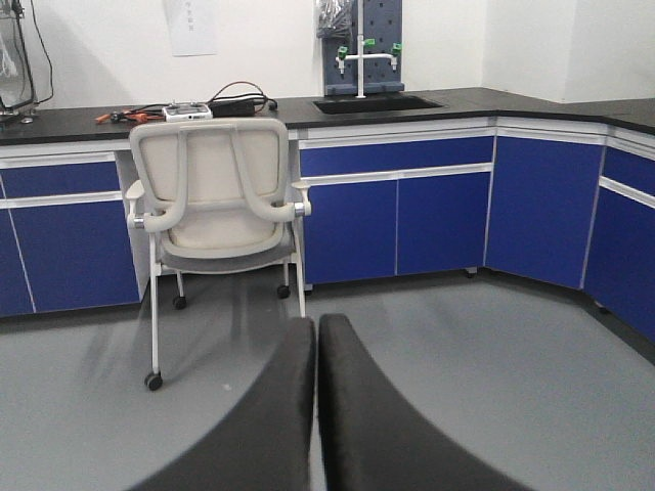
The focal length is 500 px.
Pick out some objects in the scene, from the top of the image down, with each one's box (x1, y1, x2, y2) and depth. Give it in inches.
- blue pegboard: [322, 0, 404, 95]; 94.0 in
- white lab faucet: [336, 0, 401, 98]; 91.0 in
- white paper sheet: [164, 0, 216, 56]; 90.8 in
- black cable: [207, 81, 277, 113]; 80.1 in
- black sink: [314, 95, 443, 115]; 88.5 in
- white electronic device: [162, 102, 213, 122]; 72.0 in
- black cable: [130, 103, 168, 113]; 82.9 in
- white office chair: [126, 118, 311, 391]; 56.7 in
- blue cabinet: [301, 136, 493, 283]; 78.7 in
- blue cabinet: [486, 137, 603, 288]; 74.6 in
- blue cabinet: [0, 152, 140, 316]; 72.6 in

